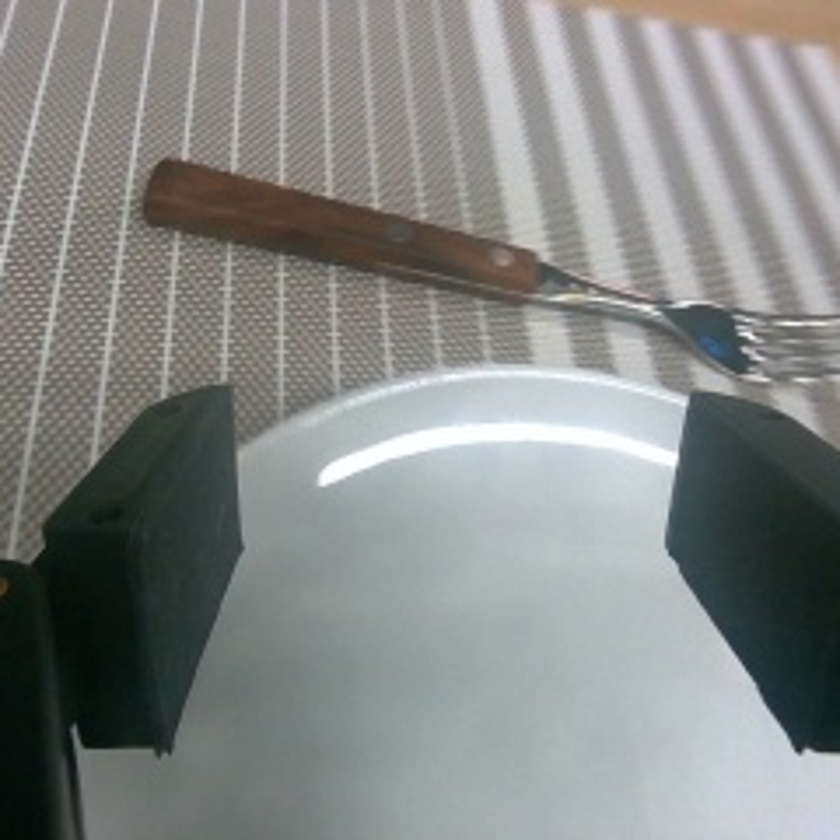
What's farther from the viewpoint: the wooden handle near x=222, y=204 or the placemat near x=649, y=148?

the placemat

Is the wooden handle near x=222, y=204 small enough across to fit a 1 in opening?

yes

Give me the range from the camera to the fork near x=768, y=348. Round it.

21 cm

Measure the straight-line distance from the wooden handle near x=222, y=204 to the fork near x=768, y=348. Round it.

15 cm

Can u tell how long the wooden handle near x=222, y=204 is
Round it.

10 cm

